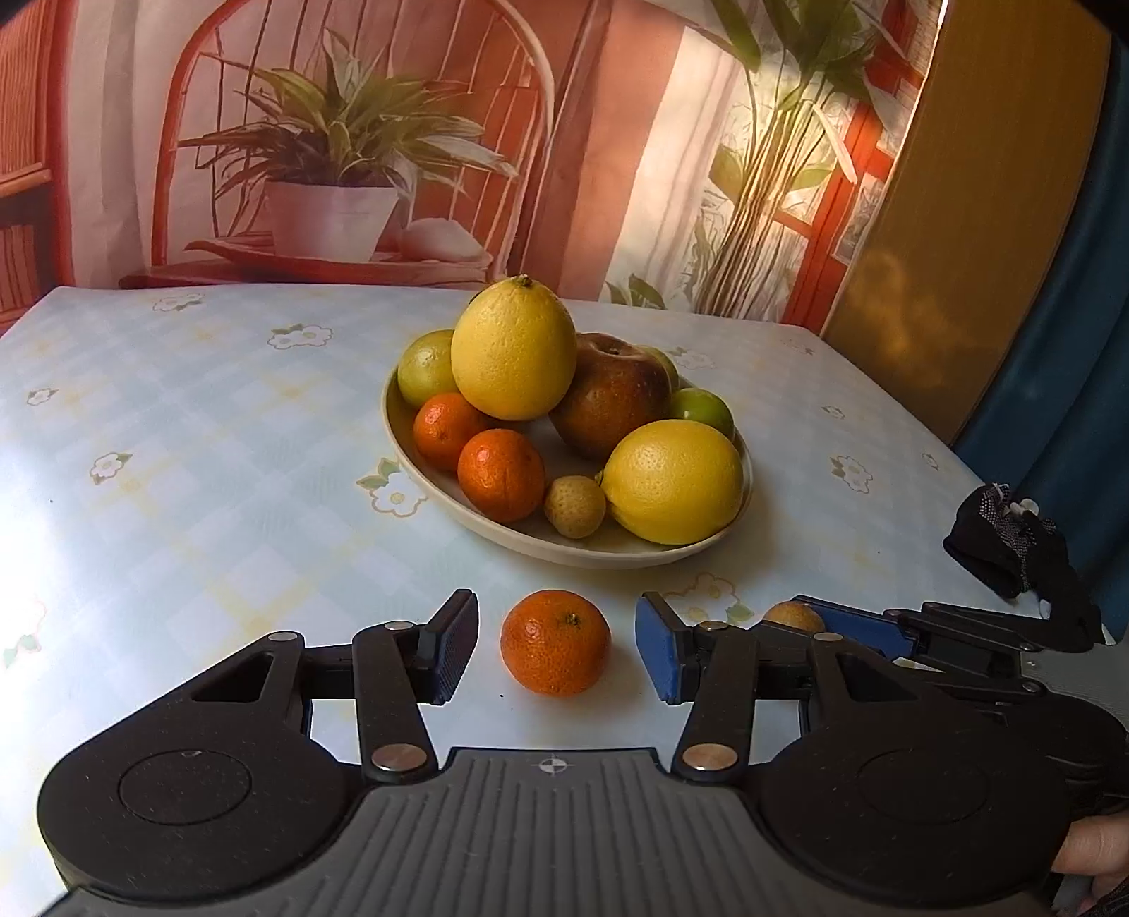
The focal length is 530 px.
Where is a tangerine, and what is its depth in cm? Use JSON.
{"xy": [557, 642], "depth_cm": 16.6}
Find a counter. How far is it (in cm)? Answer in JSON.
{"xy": [210, 493], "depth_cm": 20.8}
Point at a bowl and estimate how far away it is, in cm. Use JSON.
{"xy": [417, 465], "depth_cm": 22.7}
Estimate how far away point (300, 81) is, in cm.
34.8
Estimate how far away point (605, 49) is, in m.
0.403
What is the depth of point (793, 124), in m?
0.497
